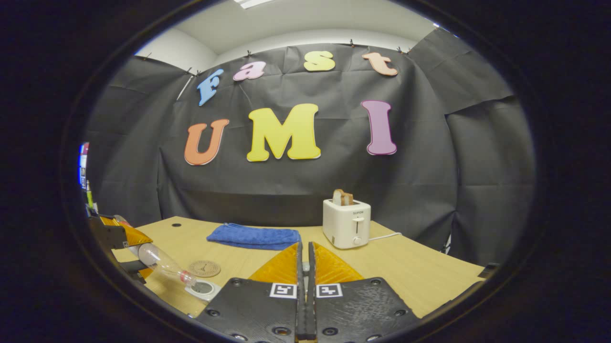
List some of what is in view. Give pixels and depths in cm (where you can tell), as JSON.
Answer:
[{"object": "white toaster", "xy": [347, 223], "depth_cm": 42.0}, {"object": "teapot", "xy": [205, 287]}, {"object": "tilted bottle", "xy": [162, 262]}, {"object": "wooden table", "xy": [420, 276]}, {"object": "folded blue cloth", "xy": [256, 236], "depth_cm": 50.0}]

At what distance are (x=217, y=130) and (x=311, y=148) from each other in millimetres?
534

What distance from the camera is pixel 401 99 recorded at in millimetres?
564

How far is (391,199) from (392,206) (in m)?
0.041

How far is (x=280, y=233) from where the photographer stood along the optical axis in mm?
538

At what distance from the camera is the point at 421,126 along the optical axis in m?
0.529

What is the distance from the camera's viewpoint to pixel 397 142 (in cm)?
57.5

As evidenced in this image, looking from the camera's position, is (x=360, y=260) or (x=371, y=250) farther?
(x=371, y=250)

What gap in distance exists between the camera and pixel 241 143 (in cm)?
68.6

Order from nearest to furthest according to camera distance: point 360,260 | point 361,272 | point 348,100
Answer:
point 361,272 < point 360,260 < point 348,100

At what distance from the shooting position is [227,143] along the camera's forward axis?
0.687 m

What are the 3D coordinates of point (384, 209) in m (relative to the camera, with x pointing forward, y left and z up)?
(0.619, -0.351, -0.177)

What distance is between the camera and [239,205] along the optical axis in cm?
65.2

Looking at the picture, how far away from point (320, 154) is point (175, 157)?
85.8 cm

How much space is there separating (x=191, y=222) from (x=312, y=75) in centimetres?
113.1

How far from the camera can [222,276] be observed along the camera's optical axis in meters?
0.255

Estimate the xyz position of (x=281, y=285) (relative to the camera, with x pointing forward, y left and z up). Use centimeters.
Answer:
(6.6, 1.5, -7.2)

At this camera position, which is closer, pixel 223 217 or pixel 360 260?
pixel 360 260
